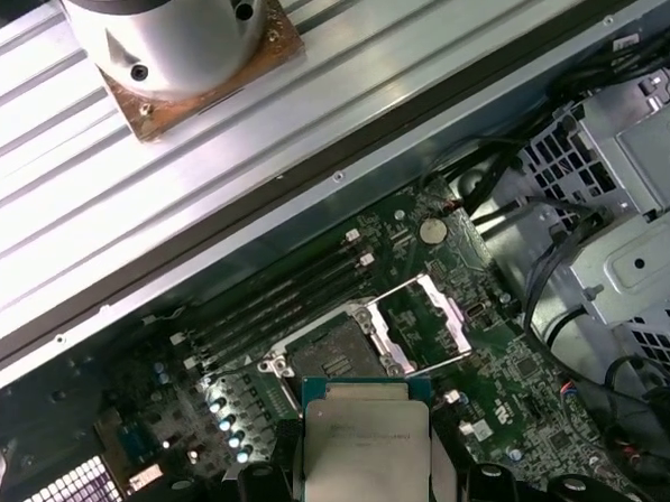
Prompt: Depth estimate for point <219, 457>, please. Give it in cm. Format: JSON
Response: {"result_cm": 32.5}

